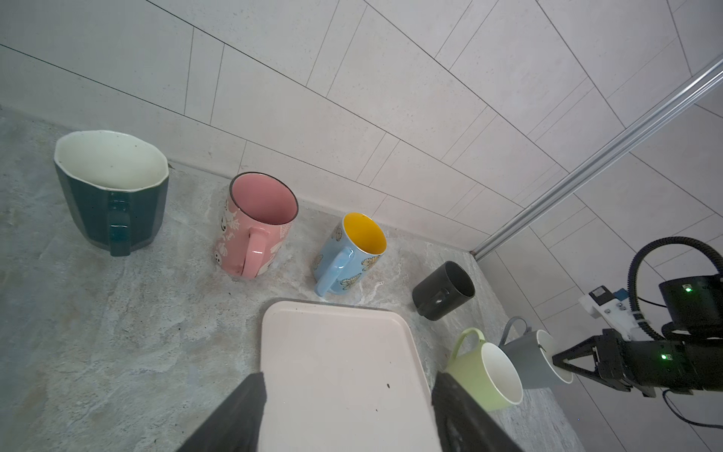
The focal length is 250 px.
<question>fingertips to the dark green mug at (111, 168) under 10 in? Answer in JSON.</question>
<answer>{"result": false}</answer>
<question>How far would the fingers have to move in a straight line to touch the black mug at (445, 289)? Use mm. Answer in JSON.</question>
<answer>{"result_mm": 432}</answer>
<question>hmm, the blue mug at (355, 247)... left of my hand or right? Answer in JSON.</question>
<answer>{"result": "right"}</answer>
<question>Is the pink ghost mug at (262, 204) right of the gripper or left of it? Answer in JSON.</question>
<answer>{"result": "left"}</answer>
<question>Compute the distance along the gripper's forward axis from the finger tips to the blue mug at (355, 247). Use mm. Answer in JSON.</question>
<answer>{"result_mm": 258}</answer>
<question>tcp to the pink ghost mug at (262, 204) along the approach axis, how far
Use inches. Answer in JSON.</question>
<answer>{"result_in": 11.3}</answer>
